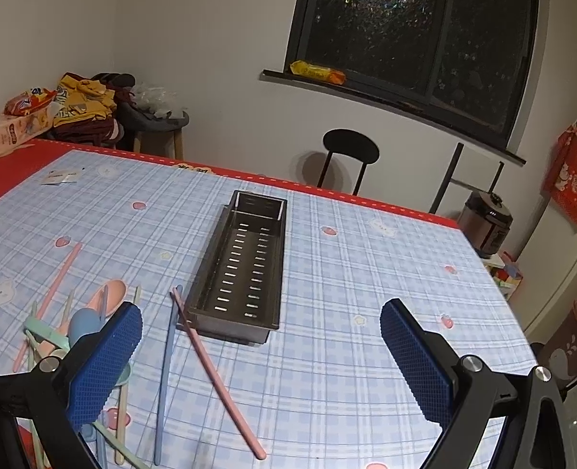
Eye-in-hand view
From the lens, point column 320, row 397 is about 11.1 in away.
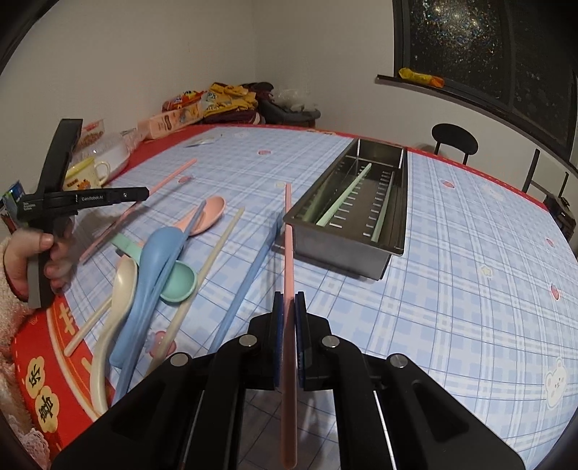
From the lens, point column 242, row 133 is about 21.7 in away.
